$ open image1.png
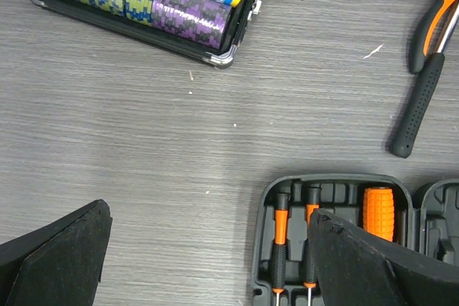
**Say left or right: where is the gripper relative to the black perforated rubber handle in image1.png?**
left

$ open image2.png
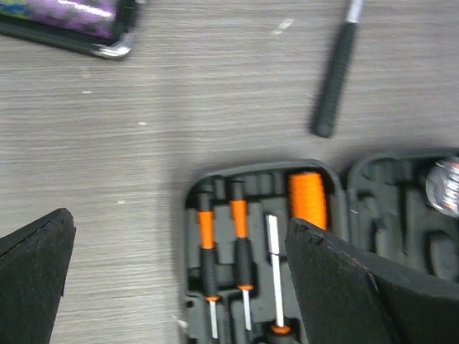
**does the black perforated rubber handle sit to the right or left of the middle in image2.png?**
right

